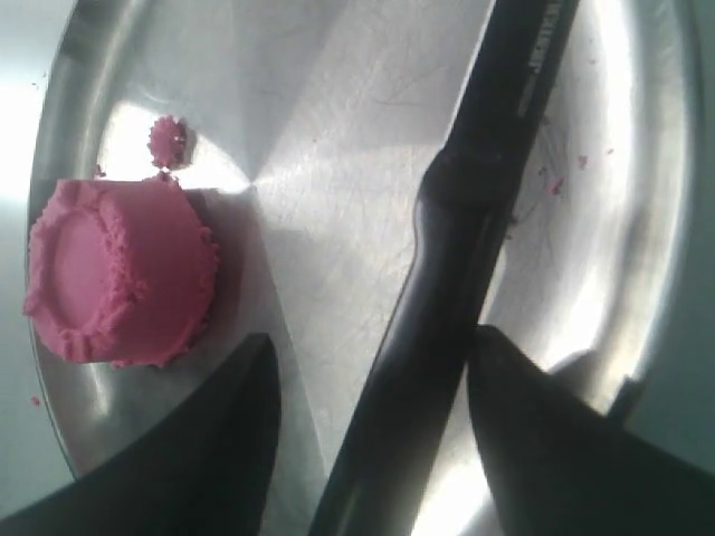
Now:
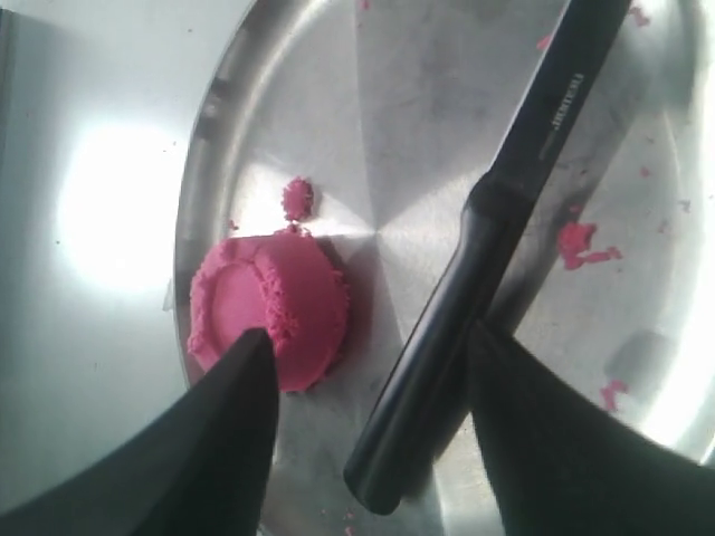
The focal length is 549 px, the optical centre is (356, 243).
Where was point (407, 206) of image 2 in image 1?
[285, 153]
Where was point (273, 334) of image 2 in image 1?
[114, 296]
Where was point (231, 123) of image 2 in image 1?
[101, 50]
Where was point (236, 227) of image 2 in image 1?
[103, 173]
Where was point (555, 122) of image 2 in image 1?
moved
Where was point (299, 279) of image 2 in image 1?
[154, 234]
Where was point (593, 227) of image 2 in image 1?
hidden
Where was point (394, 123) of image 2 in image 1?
[278, 55]
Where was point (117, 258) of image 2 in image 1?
out of view
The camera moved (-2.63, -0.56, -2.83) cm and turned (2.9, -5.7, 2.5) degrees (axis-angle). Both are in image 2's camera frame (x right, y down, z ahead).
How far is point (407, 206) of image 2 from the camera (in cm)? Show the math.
Match in image 1: (285, 153)
Lens distortion: small
Corrected for the turn = (285, 153) rotated by (-2.9, 5.7, -2.5) degrees = (337, 184)
Parallax in x = 337 - 407 = -70 px
Pixels from centre = 337 - 356 = -19 px
Depth = (focal length * move right - pixels from centre * move ahead) / parallax = (549 * (-2.63) - (-19) * (-2.83)) / (-70) = (-1443.87 - 53.77) / (-70) = -1497.64 / (-70) = 21.4 cm
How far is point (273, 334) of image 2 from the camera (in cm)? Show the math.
Match in image 1: (114, 296)
Lens distortion: small
Corrected for the turn = (114, 296) rotated by (-2.9, 5.7, -2.5) degrees = (178, 331)
Parallax in x = 178 - 273 = -95 px
Pixels from centre = 178 - 356 = -178 px
Depth = (focal length * move right - pixels from centre * move ahead) / parallax = (549 * (-2.63) - (-178) * (-2.83)) / (-95) = (-1443.87 - 503.74) / (-95) = -1947.61 / (-95) = 20.5 cm
